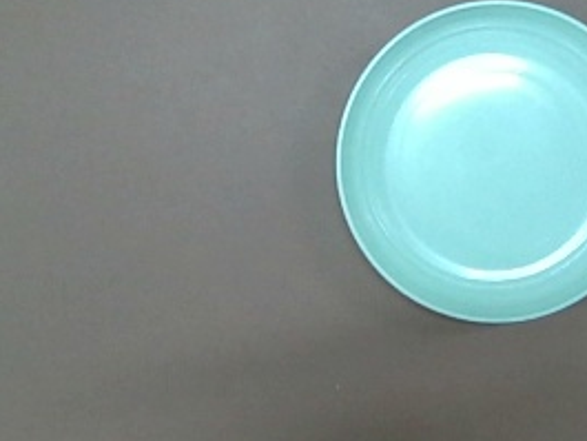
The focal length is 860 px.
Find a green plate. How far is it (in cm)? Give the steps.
Position in the image: (497, 145)
Opposite edges: (498, 1), (498, 322)
Size in pixels = 322 − 1 = 321 px
Real size ≈ 19.8 cm
Distance = focal length × real size ÷ size in pixels = 860 × 19.8 ÷ 321 = 53.0 cm
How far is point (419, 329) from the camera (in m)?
0.55
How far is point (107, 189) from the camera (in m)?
0.55
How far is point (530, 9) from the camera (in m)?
0.52
